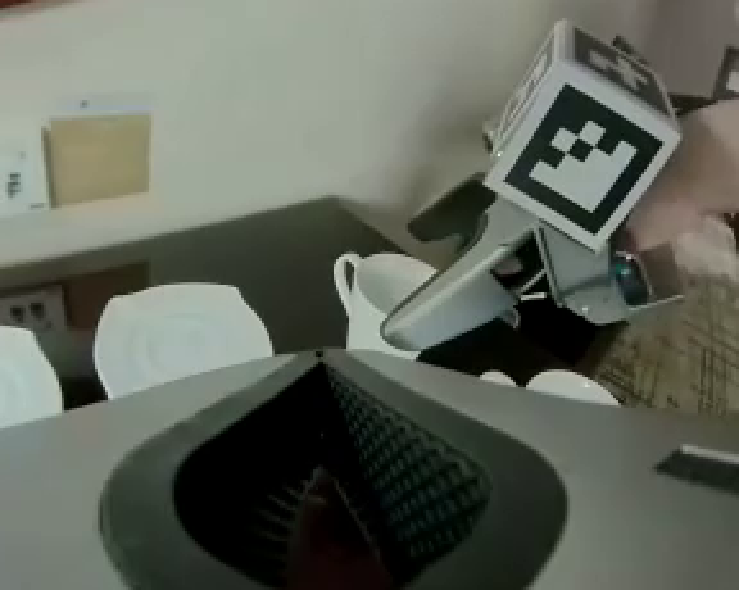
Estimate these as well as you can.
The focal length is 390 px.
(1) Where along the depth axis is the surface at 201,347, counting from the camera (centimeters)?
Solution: 32.2 centimeters
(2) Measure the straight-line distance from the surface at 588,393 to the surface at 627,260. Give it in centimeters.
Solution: 11.7 centimeters
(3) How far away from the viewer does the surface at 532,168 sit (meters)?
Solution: 0.158 meters
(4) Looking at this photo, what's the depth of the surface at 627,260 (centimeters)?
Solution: 20.7 centimeters
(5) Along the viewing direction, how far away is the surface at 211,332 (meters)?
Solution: 0.335 meters
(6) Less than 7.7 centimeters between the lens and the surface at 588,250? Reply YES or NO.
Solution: NO
